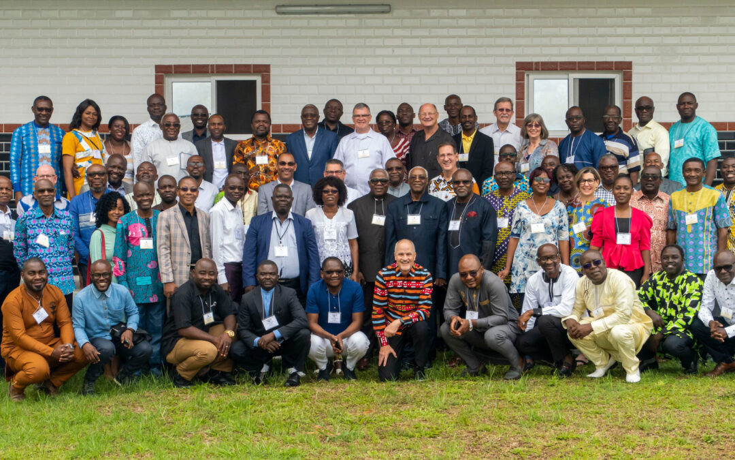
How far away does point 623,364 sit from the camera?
25.5 feet

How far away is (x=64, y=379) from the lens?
770 centimetres

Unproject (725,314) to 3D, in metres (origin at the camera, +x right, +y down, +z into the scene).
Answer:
(3.19, 0.75, 7.81)

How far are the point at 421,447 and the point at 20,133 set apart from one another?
6.23 metres

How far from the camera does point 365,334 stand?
8.47 m

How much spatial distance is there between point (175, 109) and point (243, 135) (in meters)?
0.99

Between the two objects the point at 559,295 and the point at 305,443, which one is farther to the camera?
the point at 559,295

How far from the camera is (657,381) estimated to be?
25.0 ft

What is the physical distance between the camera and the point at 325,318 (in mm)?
8297

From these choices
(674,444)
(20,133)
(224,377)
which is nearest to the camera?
(674,444)

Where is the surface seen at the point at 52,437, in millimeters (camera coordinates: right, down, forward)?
(-2276, 1493, 6328)

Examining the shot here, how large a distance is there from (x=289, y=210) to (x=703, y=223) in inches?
159

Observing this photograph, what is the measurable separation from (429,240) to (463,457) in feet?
10.3

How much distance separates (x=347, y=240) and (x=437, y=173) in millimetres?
1524

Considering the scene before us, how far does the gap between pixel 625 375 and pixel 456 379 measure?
60.5 inches

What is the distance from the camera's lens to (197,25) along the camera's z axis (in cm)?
1162

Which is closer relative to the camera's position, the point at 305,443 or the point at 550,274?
the point at 305,443

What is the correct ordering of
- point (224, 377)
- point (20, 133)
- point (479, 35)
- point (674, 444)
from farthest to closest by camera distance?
point (479, 35), point (20, 133), point (224, 377), point (674, 444)

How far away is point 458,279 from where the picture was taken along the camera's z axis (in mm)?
8188

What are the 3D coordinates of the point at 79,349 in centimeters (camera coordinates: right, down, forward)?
(-250, 104, 761)

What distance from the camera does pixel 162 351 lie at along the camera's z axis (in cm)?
814

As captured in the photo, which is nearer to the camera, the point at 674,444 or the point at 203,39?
the point at 674,444

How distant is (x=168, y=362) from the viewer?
808 cm
